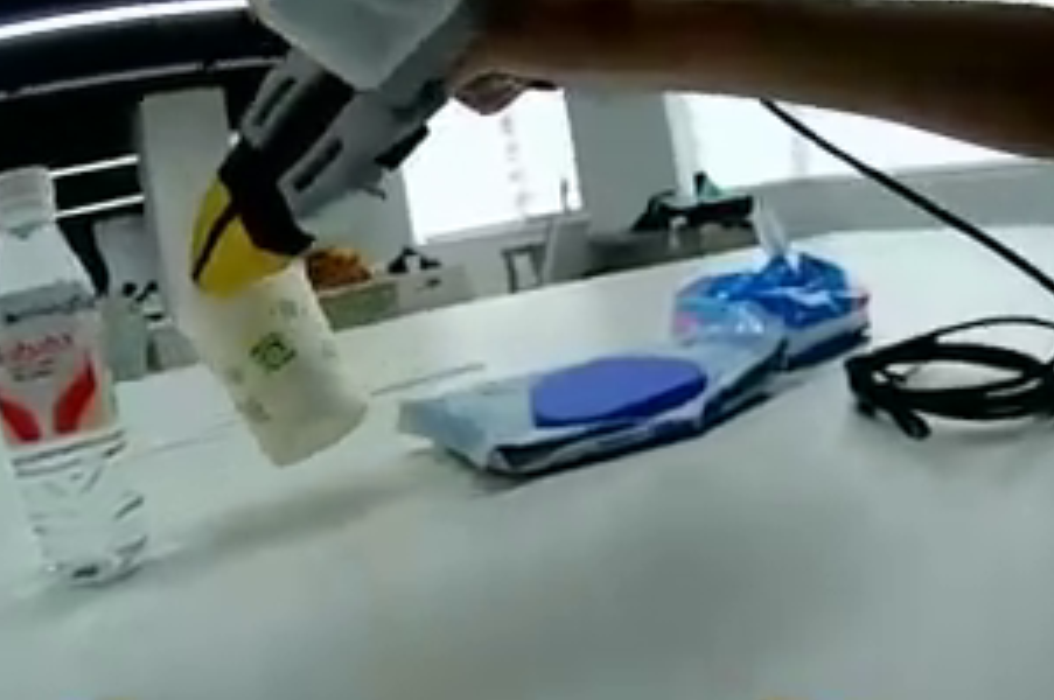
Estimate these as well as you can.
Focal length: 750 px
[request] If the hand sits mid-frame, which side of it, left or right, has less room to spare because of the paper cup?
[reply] Left.
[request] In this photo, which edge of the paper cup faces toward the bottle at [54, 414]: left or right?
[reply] Left.
